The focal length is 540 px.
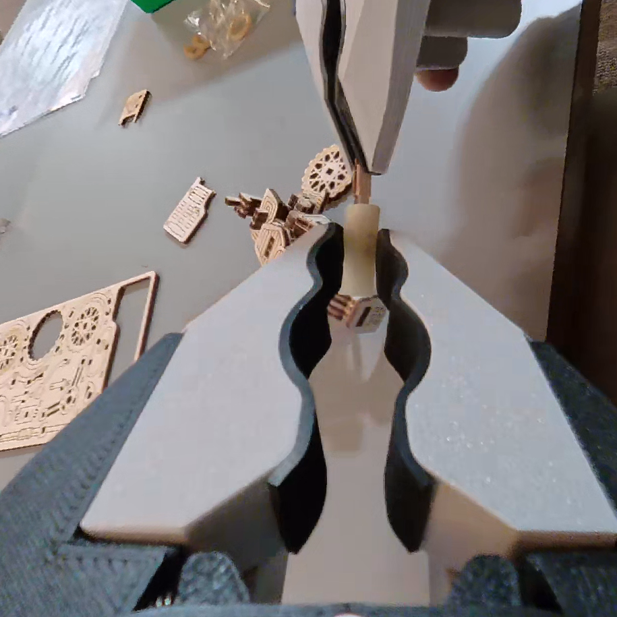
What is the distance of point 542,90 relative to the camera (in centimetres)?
21.1

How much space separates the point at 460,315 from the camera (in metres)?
0.097

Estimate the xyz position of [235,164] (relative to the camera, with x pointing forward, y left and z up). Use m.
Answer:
(0.319, 0.041, 0.086)

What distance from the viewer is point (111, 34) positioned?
0.526 m

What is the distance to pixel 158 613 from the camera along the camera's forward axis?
2.22 inches

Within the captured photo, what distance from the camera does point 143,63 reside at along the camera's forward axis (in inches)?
17.98

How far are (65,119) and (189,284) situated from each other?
0.302 m

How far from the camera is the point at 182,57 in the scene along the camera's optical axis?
0.418 metres

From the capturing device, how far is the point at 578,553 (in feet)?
0.205

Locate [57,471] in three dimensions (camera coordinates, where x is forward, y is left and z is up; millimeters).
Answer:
(76, 32, -21)

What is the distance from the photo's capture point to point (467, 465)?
71mm

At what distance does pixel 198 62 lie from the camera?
0.400 metres

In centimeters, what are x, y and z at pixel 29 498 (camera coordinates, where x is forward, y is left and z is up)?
(7.3, 3.4, -2.3)
